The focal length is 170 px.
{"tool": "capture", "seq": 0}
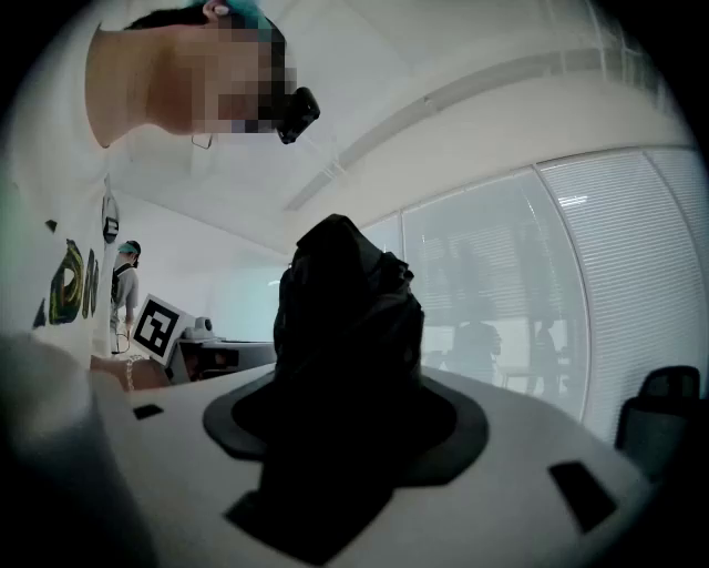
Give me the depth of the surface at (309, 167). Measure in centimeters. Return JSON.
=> {"value_cm": 206}
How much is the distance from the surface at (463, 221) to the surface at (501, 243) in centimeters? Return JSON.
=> {"value_cm": 30}
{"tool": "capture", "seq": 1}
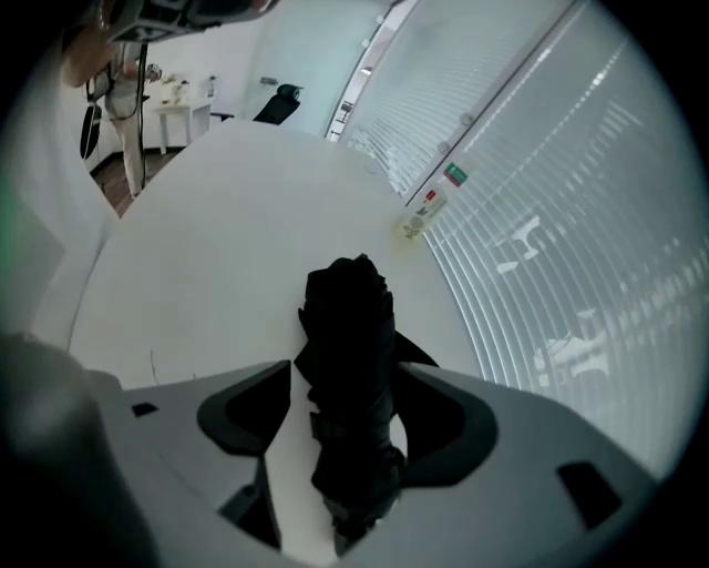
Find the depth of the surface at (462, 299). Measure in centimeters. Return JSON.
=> {"value_cm": 34}
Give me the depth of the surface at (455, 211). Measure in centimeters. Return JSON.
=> {"value_cm": 37}
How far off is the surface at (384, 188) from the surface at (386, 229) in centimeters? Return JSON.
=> {"value_cm": 22}
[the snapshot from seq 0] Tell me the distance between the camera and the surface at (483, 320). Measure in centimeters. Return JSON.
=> {"value_cm": 81}
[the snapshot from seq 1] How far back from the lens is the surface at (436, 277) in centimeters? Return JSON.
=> {"value_cm": 36}
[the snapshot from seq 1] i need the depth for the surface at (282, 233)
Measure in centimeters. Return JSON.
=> {"value_cm": 24}
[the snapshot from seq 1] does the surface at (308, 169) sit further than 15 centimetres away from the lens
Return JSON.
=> {"value": true}
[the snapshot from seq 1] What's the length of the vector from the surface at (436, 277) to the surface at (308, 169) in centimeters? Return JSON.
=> {"value_cm": 41}
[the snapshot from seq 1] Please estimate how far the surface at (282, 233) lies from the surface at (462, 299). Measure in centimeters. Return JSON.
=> {"value_cm": 39}
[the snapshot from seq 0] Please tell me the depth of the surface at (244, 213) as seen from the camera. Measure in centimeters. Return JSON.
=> {"value_cm": 235}
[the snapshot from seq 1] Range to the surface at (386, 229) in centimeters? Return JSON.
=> {"value_cm": 36}
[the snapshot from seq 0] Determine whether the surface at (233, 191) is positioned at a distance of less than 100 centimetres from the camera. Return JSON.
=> {"value": false}
